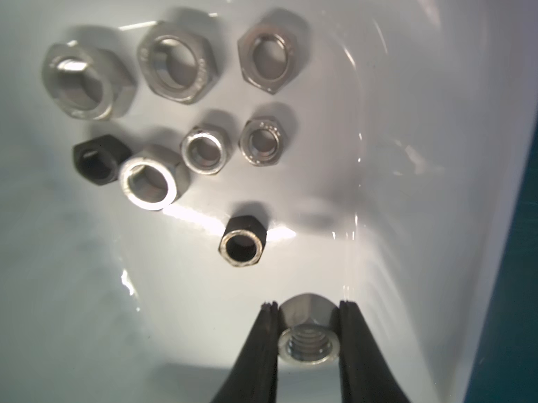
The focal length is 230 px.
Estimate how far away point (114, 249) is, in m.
0.12
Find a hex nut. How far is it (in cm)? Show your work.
Pixel: (244, 236)
Endpoints: (223, 234), (263, 248)
Apparent size = sqrt((263 - 223)^2 + (248 - 234)^2) = 42 px
Actual size ≈ 1.9 cm
Depth = focal length * actual size / apparent size = 230 * 1.9 / 42 = 10.4 cm
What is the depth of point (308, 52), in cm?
9.2
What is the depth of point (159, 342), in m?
0.14
